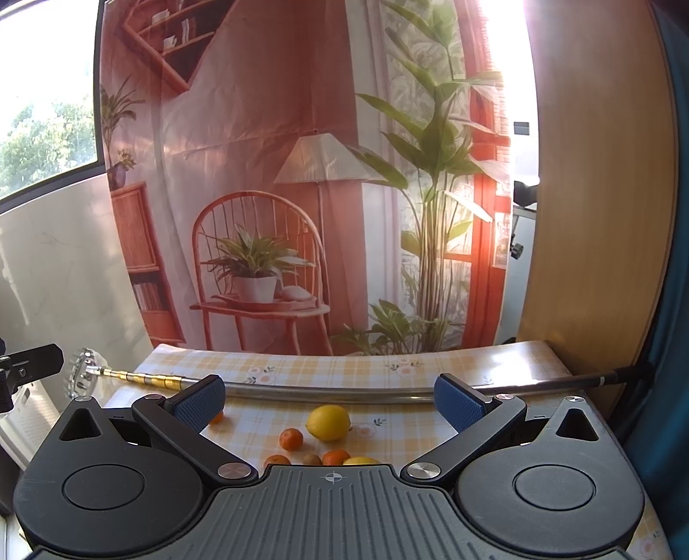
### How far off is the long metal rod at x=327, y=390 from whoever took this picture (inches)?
20.3 in

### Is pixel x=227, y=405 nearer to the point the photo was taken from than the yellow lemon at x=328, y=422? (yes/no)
no

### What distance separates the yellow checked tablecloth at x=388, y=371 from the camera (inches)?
23.1 in

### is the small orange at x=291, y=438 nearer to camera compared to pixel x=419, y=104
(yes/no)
yes

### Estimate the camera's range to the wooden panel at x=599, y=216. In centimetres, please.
42.9 cm

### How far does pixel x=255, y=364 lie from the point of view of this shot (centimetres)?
64.1 cm

